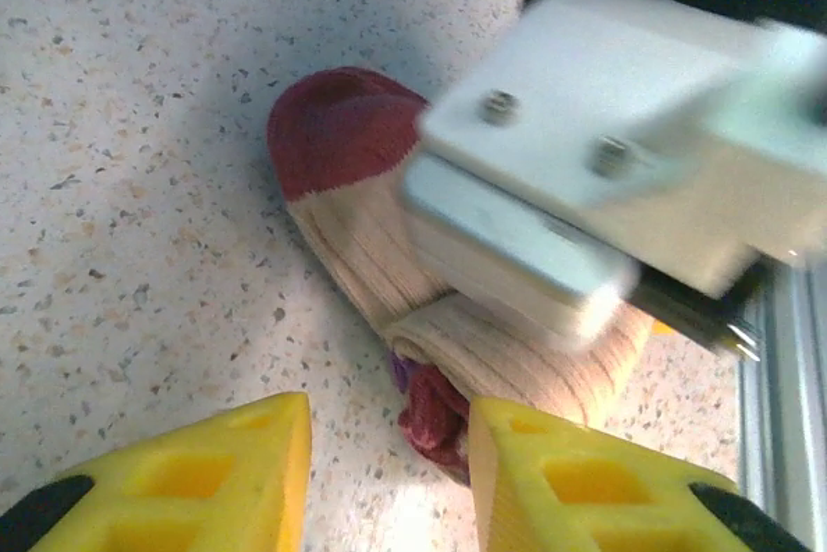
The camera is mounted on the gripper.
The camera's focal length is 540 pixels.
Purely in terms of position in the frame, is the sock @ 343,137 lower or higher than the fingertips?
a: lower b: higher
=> b
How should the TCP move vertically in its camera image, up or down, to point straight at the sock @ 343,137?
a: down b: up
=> b
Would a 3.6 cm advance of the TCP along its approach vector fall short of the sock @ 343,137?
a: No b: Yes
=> b
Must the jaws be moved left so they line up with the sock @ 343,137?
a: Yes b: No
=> a
